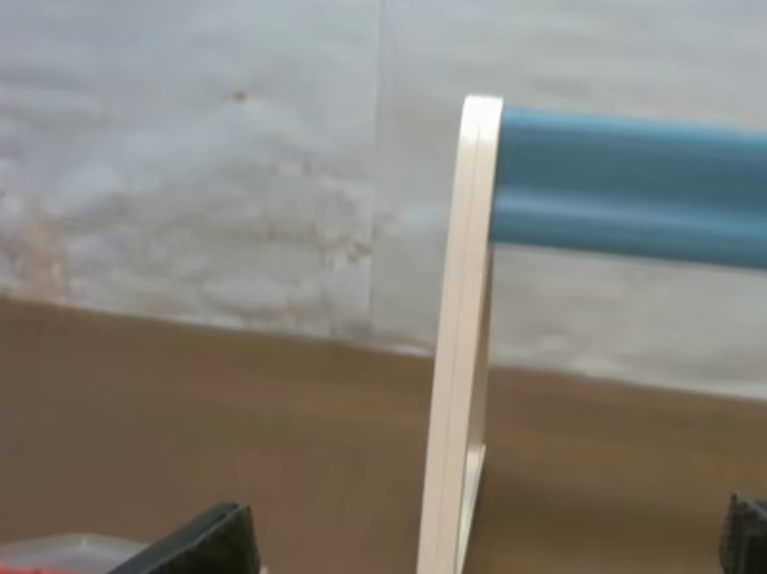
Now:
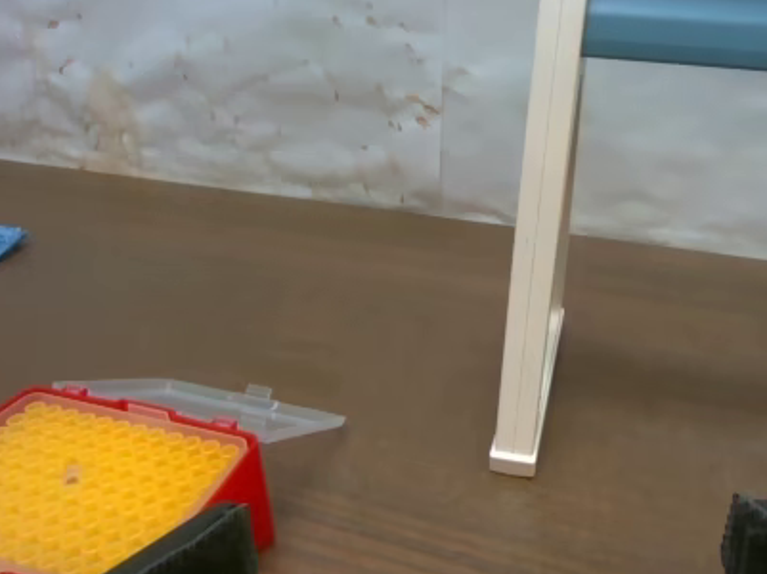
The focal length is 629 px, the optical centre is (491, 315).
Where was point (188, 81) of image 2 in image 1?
[124, 217]
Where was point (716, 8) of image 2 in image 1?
[600, 210]
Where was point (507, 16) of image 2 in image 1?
[433, 170]
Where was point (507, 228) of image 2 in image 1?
[434, 359]
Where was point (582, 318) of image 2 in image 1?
[503, 453]
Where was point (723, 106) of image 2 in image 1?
hidden
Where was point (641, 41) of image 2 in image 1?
[539, 233]
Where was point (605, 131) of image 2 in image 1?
[523, 271]
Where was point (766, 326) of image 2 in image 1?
[672, 455]
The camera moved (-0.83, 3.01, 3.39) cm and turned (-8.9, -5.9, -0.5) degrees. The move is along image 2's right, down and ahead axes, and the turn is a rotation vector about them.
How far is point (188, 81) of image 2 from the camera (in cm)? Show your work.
In image 1: (124, 217)
Lens distortion: small
Corrected for the turn = (124, 217) rotated by (8.9, 5.9, 0.5) degrees = (196, 119)
Shift in y = 119 - 81 = 38 px
Pixels from centre = 119 - 315 = -196 px
Depth = (focal length * move down - pixels from centre * move ahead) / shift = (629 * 3.01 - (-196) * 3.39) / 38 = (1893.29 - (-664.44)) / 38 = 2557.73 / 38 = 67.3 cm
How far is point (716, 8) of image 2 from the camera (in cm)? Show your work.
In image 1: (600, 210)
Lens distortion: small
Corrected for the turn = (600, 210) rotated by (8.9, 5.9, 0.5) degrees = (676, 103)
Shift in y = 103 - 8 = 95 px
Pixels from centre = 103 - 315 = -212 px
Depth = (focal length * move down - pixels from centre * move ahead) / shift = (629 * 3.01 - (-212) * 3.39) / 95 = (1893.29 - (-718.68)) / 95 = 2611.97 / 95 = 27.5 cm
